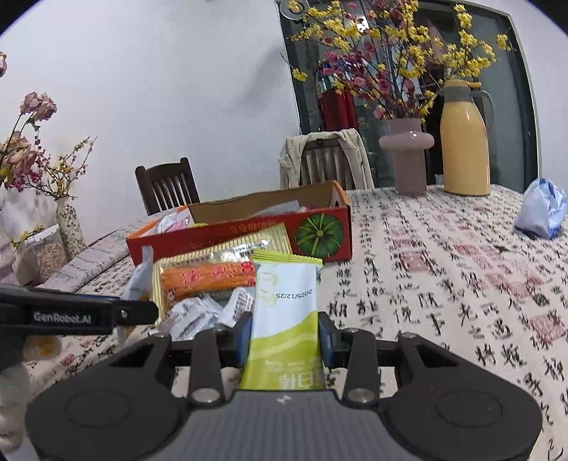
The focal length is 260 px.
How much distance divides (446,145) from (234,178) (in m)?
1.656

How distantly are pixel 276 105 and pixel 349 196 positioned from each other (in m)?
1.575

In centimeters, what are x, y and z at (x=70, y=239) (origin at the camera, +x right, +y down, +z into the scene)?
(-60.3, -4.6, 56.0)

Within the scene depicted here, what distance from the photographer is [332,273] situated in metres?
0.304

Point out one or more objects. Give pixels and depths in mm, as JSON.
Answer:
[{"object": "box", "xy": [269, 220], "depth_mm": 310}, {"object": "gold bag", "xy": [209, 275], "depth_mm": 276}]

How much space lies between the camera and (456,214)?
42.6cm

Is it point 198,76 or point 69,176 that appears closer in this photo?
point 69,176

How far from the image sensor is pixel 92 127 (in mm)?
733

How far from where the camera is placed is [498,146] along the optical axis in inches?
68.16

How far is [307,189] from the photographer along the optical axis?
51.1cm

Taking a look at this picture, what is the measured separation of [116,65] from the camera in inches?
31.12

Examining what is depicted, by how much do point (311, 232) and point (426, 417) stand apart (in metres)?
0.277

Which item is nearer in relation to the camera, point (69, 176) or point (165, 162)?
point (69, 176)

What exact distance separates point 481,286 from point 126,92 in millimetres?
1395

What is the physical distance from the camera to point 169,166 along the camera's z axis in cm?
120.1

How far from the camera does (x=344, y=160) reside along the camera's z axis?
1409mm

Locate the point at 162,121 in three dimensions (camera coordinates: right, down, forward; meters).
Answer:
(-0.641, -0.708, 1.148)

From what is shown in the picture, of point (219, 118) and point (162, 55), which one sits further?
point (219, 118)
